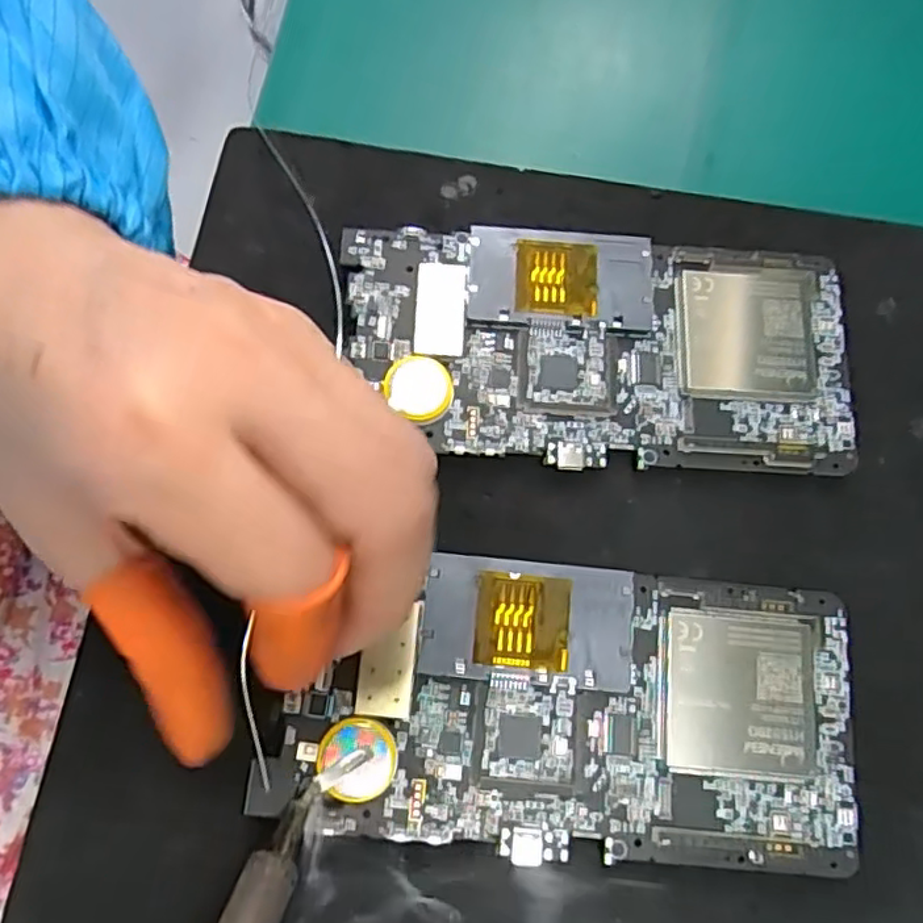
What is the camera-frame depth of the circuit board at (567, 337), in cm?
22.1
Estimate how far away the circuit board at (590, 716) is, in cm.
19.4
